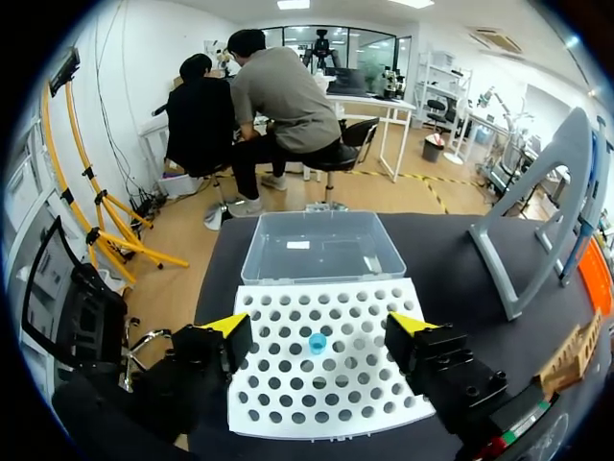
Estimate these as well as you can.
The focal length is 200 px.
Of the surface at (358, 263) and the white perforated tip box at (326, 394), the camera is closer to the white perforated tip box at (326, 394).
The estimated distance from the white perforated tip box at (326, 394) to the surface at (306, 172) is 1.74m.
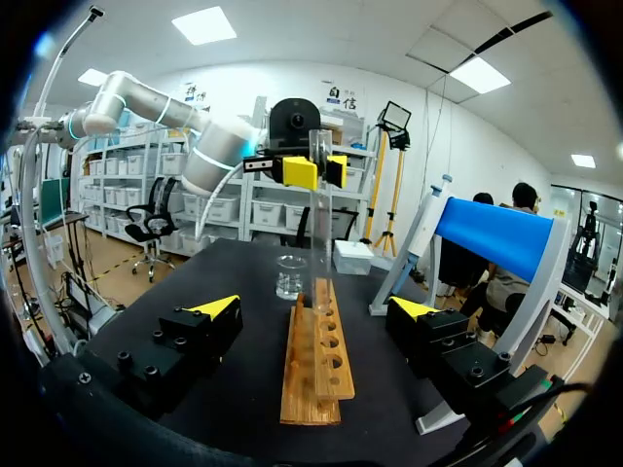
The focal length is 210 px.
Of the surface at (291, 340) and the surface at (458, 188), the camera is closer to the surface at (291, 340).
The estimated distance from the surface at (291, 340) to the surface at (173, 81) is 3.66m.
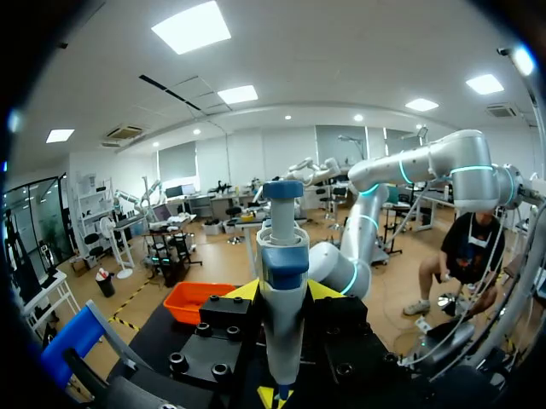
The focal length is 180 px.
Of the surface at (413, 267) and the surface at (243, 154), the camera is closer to the surface at (413, 267).
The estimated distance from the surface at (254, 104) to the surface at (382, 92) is 2.45m.
